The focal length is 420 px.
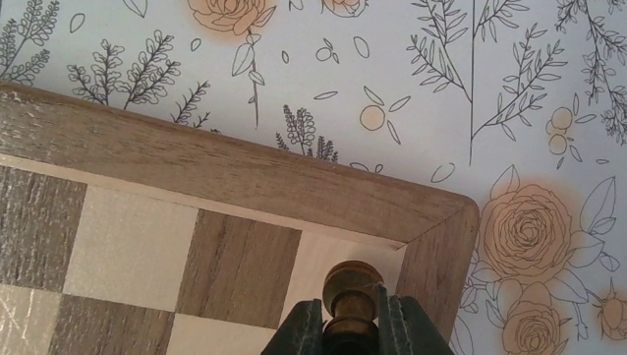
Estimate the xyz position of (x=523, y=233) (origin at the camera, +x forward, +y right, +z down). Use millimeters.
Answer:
(160, 83, 22)

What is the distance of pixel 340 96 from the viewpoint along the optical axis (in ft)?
0.493

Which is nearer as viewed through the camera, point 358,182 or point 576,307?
point 358,182

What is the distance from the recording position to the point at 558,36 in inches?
6.18

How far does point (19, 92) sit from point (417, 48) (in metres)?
0.123

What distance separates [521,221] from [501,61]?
63mm

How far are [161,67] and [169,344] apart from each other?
0.087 meters

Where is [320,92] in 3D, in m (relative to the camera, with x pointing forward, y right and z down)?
(0.149, 0.003, -0.030)

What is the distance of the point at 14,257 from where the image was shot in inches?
4.69

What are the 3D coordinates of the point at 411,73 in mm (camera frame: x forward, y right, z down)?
(152, 36, -38)

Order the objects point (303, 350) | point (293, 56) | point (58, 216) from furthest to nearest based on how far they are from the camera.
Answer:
point (293, 56) > point (58, 216) > point (303, 350)

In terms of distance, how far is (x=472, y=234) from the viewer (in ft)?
0.432

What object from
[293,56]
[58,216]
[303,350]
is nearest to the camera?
[303,350]

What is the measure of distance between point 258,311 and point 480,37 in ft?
0.408

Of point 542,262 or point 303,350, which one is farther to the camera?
point 542,262

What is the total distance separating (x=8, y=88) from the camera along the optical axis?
0.383 ft

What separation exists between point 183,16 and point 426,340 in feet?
0.413

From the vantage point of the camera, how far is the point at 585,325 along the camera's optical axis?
165 mm

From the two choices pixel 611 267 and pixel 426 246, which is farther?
pixel 611 267

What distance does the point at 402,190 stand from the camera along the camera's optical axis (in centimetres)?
12.9

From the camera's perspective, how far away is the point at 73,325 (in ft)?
0.399

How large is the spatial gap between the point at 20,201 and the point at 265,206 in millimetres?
65

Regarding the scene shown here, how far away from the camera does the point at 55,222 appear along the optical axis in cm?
12.0
